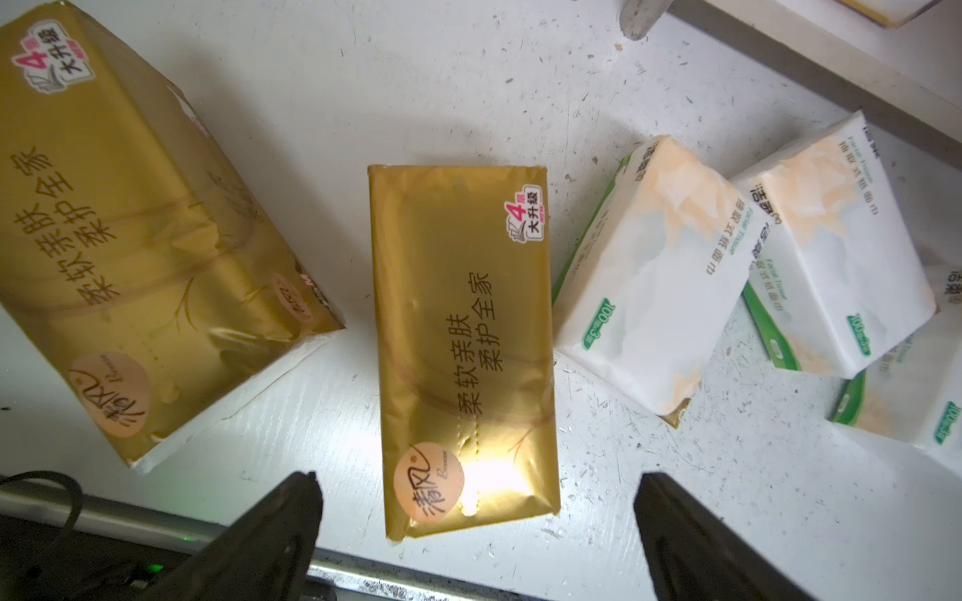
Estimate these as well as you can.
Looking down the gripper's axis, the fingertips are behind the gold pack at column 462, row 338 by 6.2 cm.
